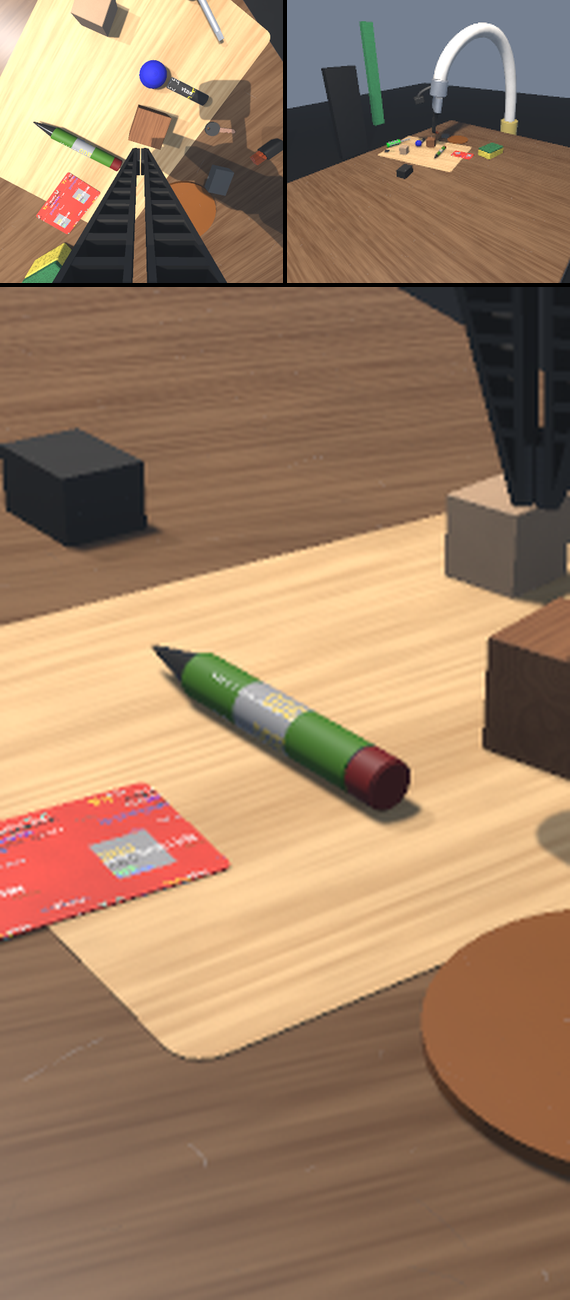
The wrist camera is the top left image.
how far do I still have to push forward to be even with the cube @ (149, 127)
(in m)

0.044

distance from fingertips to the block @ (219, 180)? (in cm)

14.1

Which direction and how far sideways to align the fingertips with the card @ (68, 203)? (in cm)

left: 10.2

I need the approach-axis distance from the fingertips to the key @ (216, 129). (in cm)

7.8

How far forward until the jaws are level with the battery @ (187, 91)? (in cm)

7.3

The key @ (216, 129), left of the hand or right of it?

right

